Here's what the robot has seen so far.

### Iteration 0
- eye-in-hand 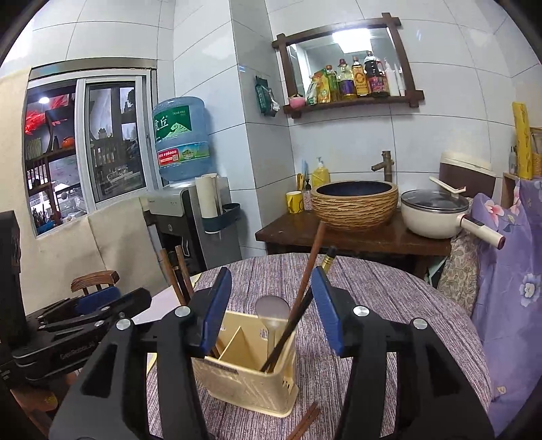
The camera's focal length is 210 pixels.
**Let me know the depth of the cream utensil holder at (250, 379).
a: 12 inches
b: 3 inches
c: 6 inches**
c

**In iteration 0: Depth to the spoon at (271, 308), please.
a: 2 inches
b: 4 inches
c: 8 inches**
c


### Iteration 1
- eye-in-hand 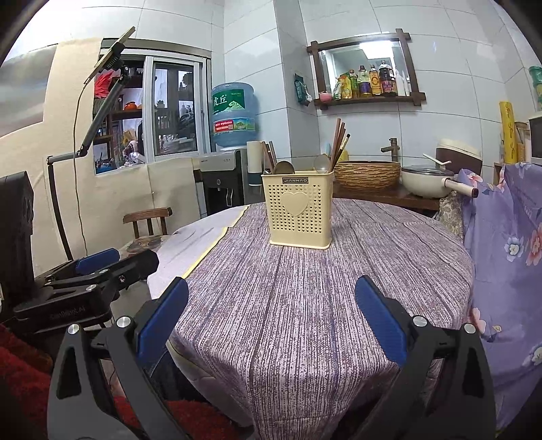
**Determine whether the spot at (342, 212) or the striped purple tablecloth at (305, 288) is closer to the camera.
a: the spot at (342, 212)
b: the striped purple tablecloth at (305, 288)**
b

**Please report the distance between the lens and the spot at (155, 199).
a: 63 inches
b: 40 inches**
b

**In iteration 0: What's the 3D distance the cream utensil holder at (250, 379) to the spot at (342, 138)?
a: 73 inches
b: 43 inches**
b

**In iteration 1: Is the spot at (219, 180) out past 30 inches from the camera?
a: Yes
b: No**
a

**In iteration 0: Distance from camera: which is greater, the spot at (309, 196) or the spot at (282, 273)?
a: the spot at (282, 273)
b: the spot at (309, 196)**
b

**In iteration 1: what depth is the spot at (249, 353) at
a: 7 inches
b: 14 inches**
a

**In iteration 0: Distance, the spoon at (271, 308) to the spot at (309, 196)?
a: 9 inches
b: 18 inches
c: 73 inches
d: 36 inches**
d

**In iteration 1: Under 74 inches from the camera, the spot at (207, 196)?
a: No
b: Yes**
b

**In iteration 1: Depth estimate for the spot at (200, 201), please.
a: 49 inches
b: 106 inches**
a

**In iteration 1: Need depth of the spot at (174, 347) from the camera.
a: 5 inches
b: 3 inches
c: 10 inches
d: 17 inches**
c

